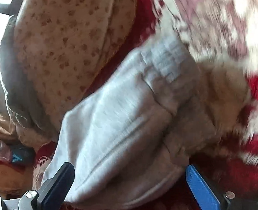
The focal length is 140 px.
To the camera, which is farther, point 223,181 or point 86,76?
point 86,76

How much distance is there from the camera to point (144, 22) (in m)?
0.358

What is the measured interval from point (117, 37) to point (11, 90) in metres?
0.672

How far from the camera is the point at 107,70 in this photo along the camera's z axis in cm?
47.8

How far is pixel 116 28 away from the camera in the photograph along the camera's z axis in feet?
1.439

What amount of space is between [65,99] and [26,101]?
28.4 centimetres

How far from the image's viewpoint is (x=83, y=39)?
1.596 ft

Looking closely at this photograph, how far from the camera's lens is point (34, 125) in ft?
2.535

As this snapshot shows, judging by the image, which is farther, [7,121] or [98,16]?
[7,121]

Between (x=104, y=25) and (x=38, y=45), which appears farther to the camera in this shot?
(x=38, y=45)

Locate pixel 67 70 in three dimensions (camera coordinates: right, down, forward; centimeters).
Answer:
(-26.0, -15.0, 56.1)

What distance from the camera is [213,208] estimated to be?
58mm

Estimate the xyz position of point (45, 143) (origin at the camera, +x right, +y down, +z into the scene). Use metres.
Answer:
(-0.580, 0.251, 0.859)

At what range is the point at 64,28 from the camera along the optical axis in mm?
484

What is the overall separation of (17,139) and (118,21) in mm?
1323

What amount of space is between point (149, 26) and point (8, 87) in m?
0.794

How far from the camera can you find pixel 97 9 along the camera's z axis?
1.393 ft
